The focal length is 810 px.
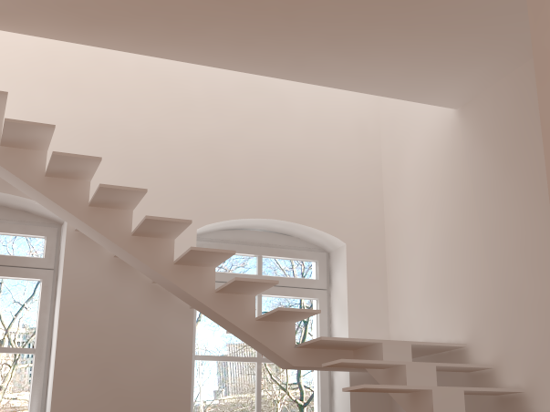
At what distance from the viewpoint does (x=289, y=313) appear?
5.37 meters

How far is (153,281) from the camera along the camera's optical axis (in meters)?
5.71

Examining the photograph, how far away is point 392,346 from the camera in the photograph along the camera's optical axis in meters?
5.49

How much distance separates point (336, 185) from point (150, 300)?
190 centimetres

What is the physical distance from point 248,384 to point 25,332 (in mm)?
2275

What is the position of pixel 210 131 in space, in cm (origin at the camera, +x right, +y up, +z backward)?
(-53, 62, -668)

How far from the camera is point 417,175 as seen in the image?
659 cm

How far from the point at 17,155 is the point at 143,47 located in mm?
1109

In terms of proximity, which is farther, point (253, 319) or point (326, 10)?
point (253, 319)

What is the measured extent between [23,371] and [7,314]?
22.0 inches

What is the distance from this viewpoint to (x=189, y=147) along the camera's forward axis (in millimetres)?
6583

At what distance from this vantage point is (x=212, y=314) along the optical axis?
567 centimetres

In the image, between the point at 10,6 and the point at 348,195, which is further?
the point at 348,195

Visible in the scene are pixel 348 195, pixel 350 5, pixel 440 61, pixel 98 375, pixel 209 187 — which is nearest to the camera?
pixel 350 5

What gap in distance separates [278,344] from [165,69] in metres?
2.51

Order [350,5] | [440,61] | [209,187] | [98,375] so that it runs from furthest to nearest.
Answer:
[209,187]
[98,375]
[440,61]
[350,5]

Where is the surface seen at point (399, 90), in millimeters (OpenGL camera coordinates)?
(904, 835, -5805)

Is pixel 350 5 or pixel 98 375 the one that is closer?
pixel 350 5

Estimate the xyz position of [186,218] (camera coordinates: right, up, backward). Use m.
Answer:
(-0.70, -0.10, -6.41)

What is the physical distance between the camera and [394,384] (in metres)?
5.26

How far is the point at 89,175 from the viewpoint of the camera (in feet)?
17.7

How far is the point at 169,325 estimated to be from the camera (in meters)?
6.12

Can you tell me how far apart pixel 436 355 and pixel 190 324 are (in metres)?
1.87
